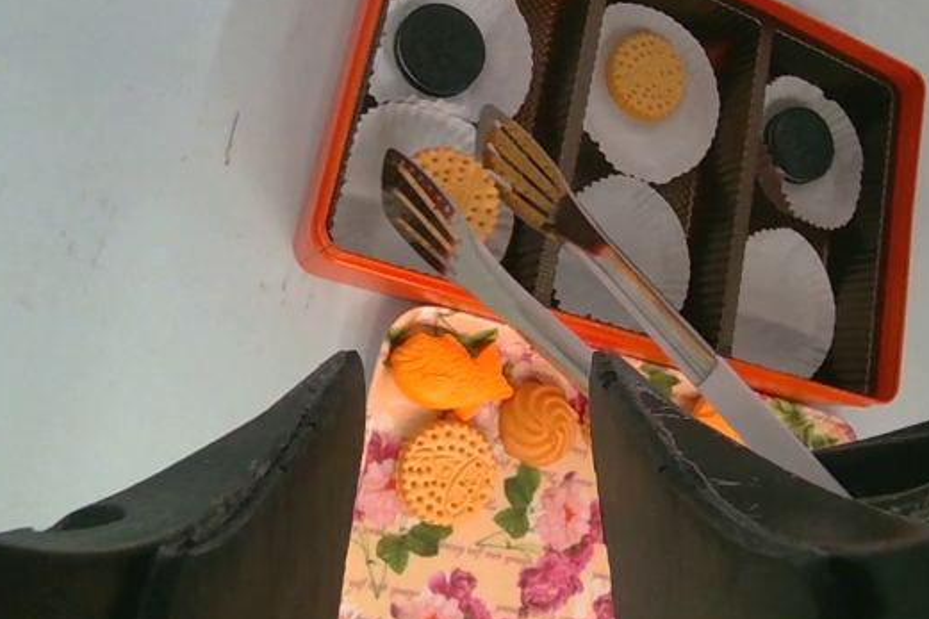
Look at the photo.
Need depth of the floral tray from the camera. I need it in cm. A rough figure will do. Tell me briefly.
Depth: 36 centimeters.
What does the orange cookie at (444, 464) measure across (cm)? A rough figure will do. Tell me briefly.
5 centimeters, roughly.
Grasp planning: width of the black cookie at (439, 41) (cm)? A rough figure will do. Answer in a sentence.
I'd say 5 centimeters.
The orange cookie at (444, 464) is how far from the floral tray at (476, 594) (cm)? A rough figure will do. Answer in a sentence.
My estimate is 7 centimeters.
